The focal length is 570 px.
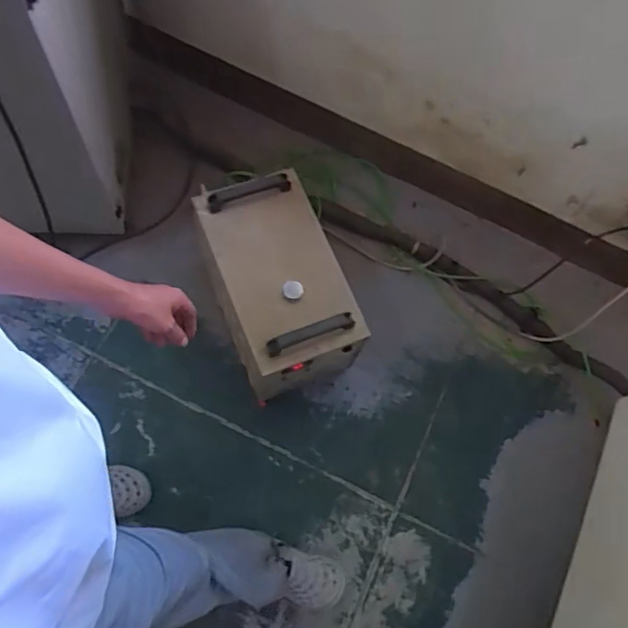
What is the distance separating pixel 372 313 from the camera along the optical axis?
1.65 m

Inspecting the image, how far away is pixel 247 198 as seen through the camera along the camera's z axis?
138.7 cm

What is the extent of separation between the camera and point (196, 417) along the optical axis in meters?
1.51

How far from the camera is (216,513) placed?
4.653ft

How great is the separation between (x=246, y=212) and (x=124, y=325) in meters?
0.49

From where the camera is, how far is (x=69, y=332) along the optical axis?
60.25 inches

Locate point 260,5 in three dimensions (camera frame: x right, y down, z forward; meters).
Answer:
(-0.145, -0.846, 1.556)

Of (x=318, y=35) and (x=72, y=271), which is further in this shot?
(x=318, y=35)

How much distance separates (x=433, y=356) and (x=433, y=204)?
491mm

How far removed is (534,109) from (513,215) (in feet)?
1.23

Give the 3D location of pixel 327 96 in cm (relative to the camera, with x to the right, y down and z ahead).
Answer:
(4.0, -64.6, 168.8)

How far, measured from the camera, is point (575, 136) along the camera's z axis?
4.653ft

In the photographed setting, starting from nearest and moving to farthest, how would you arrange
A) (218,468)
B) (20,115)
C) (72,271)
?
(72,271), (20,115), (218,468)

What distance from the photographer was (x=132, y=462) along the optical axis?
1.44 meters

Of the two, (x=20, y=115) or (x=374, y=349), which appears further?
(x=374, y=349)

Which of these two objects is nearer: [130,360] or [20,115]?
[20,115]

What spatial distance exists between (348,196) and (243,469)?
0.89m

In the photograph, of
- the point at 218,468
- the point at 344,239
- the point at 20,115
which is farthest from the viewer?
the point at 344,239

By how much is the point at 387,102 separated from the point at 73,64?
82.2 centimetres

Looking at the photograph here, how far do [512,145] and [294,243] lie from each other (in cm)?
67.3

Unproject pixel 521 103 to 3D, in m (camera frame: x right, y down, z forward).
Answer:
(0.517, -0.524, 1.417)

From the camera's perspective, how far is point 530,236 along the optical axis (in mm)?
1735

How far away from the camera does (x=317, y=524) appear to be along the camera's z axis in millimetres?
1440
